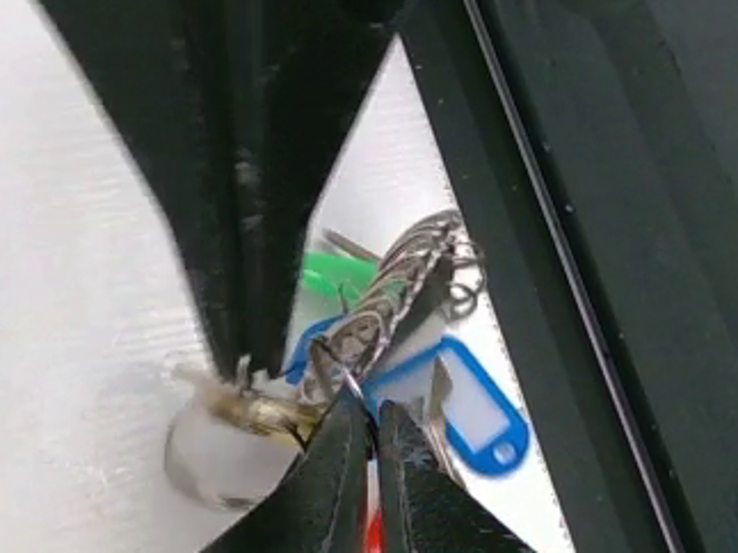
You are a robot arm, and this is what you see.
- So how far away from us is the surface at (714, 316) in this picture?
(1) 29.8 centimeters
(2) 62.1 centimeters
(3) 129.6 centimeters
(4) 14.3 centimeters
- (1)
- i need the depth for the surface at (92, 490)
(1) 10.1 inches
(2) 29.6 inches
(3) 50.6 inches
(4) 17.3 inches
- (1)
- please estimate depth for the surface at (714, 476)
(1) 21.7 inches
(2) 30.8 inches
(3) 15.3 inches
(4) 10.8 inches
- (4)
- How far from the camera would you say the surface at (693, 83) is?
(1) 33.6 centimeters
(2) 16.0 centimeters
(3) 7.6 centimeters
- (1)
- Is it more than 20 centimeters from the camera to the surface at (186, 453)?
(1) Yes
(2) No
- (1)
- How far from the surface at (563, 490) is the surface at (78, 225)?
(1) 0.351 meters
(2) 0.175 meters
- (2)
